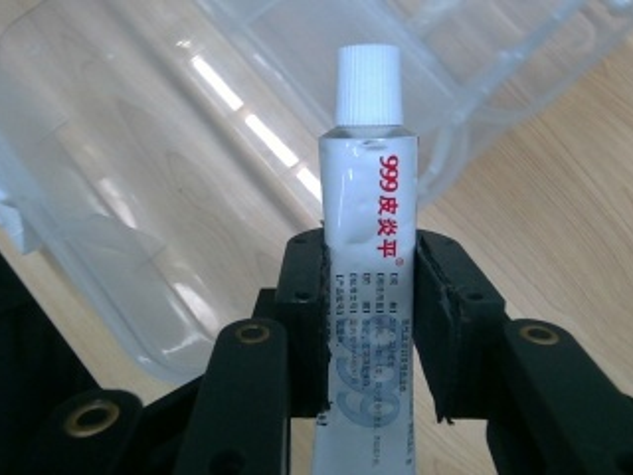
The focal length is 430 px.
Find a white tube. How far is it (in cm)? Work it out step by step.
Location: (368, 147)
Edge pixels: (330, 260), (413, 260)
Apparent size = 413 - 330 = 83 px
Real size ≈ 1.8 cm
Depth = focal length × real size / apparent size = 430 × 1.8 / 83 = 9.3 cm
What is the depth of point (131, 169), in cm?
30.4
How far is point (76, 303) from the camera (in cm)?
28.8
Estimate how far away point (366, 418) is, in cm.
9.7
